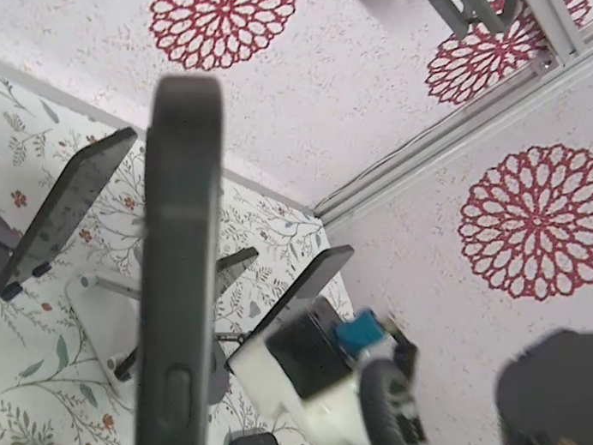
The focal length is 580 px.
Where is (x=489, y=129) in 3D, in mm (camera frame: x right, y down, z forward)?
(273, -127, 961)

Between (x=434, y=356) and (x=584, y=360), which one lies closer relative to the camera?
(x=584, y=360)

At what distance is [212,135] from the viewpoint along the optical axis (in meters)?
0.060

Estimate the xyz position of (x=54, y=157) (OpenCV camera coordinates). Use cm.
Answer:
(-24.6, -6.2, 54.7)

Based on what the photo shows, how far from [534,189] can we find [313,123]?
32.6cm

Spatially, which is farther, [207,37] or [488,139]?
[488,139]

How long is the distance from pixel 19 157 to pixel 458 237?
0.681 meters

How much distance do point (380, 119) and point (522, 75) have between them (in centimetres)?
20.6

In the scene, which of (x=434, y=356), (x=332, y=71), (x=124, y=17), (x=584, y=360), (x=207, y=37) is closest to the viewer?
(x=584, y=360)

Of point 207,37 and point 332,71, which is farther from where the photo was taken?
point 332,71

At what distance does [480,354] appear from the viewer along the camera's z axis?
2.983 ft

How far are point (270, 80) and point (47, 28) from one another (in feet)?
0.966

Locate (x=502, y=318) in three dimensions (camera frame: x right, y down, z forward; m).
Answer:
(0.281, 0.133, 0.907)

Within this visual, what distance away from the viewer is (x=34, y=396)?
1.321 ft

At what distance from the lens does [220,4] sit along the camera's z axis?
0.647m

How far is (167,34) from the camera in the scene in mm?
652

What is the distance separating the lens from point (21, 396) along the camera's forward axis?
0.394 meters

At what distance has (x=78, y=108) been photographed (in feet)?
2.076

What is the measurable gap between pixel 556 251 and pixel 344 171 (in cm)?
32.7

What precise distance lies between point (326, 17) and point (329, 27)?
0.060ft

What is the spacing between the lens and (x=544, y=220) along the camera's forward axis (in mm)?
909

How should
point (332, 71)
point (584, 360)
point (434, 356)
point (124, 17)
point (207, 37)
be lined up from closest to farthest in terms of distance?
point (584, 360) → point (124, 17) → point (207, 37) → point (332, 71) → point (434, 356)

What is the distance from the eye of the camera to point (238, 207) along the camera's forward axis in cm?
80.8
